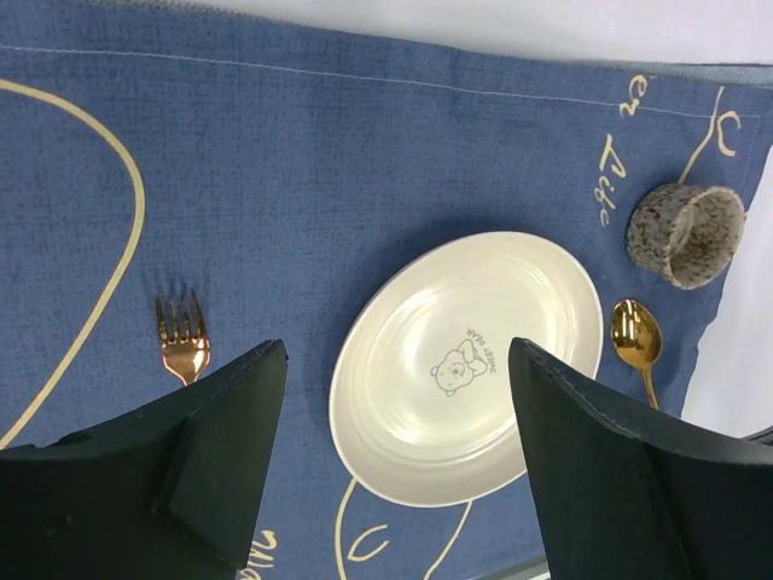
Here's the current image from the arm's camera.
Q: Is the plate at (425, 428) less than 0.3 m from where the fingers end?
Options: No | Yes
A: Yes
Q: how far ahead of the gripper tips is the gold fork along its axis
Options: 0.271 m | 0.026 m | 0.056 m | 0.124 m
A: 0.056 m
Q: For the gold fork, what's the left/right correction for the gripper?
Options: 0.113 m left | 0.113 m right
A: 0.113 m left
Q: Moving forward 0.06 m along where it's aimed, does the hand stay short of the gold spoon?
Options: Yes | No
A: Yes
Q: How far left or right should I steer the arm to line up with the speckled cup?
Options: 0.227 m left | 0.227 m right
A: 0.227 m right
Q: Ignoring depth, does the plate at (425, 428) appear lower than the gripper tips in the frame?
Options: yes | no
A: yes
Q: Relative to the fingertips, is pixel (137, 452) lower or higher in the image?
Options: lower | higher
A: lower
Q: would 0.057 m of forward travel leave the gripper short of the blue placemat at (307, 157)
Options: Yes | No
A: Yes
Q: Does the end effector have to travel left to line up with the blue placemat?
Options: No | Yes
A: Yes
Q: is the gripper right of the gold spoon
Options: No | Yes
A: No
